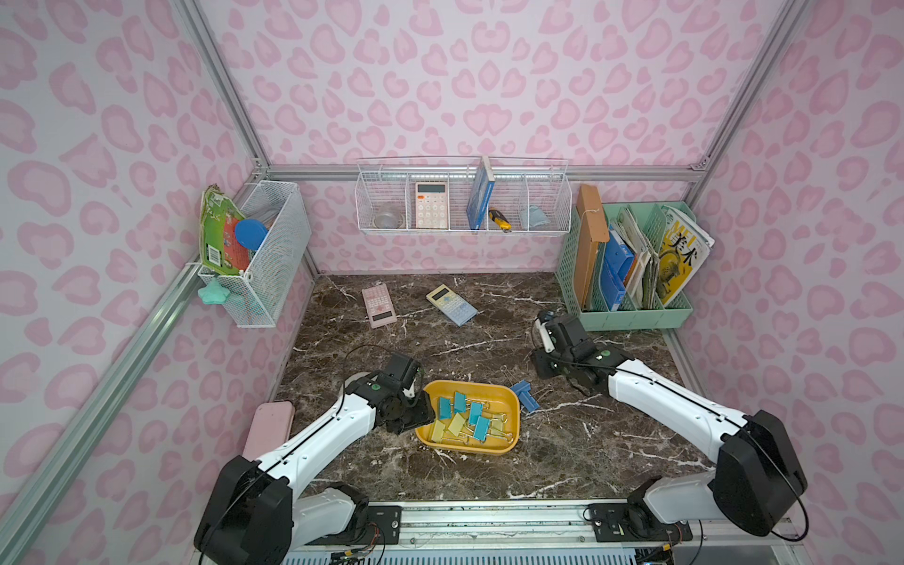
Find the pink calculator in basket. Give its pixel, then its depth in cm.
(431, 198), 95.9 cm
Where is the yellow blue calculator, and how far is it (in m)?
(445, 298), 1.142 m
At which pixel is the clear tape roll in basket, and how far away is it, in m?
(383, 220), 0.978 m
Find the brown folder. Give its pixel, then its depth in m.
(593, 229), 0.852 m
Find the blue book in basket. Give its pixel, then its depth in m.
(482, 188), 0.875 m
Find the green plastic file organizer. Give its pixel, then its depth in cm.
(623, 266), 97.5 cm
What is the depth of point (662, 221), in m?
1.007
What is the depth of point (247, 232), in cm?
76.9
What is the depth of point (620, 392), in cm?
57.3
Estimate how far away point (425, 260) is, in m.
1.240
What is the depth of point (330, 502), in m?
0.596
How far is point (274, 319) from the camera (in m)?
0.824
